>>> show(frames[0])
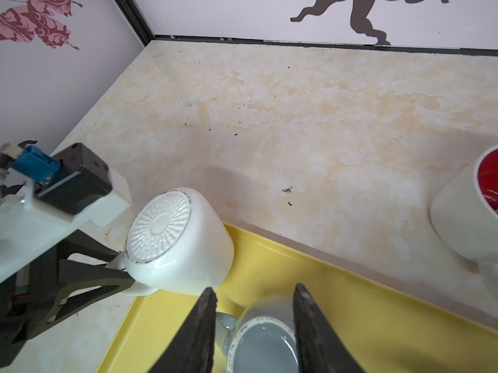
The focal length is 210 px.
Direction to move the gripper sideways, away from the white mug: left.
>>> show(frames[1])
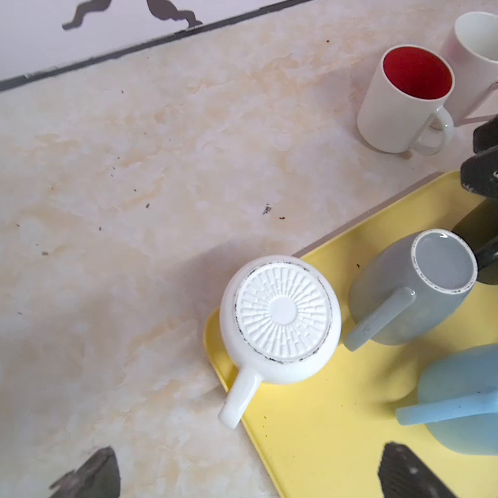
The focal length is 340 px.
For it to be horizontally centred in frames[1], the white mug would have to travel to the left.
